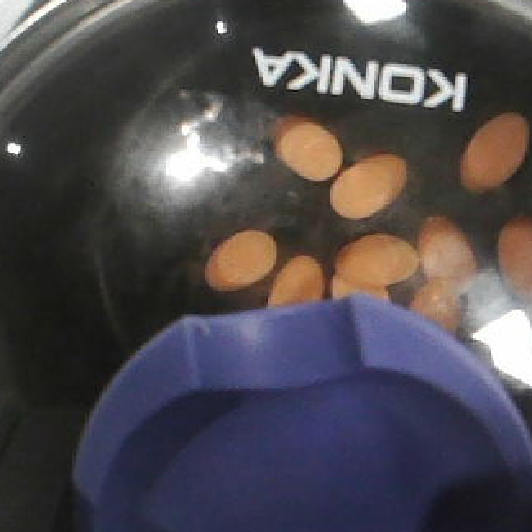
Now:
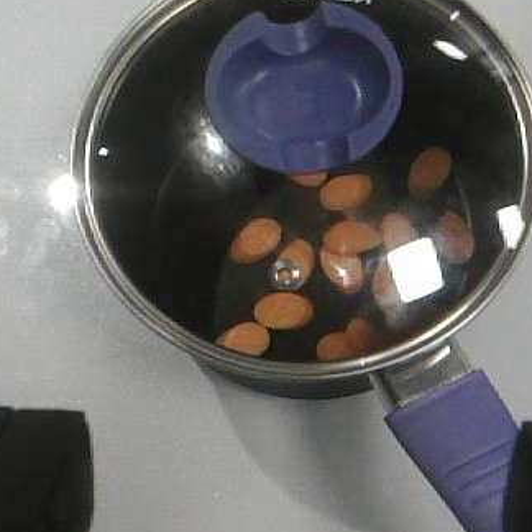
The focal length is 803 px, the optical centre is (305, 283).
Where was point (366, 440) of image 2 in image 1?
hidden
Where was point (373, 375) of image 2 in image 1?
out of view
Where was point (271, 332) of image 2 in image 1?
hidden
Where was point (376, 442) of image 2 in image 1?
hidden
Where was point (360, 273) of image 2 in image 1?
hidden
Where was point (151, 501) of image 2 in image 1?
out of view
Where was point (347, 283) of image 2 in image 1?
hidden
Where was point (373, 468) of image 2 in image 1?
out of view
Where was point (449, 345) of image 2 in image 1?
out of view
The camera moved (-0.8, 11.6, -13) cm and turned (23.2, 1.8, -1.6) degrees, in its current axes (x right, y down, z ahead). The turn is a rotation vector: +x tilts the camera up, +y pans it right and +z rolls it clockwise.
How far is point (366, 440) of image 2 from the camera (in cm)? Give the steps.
Same point in image 1: hidden, so can't triangulate
Depth ~ 35.4 cm
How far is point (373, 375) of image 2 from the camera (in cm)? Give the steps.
Same point in image 1: out of view, so can't triangulate
Depth ~ 28.4 cm
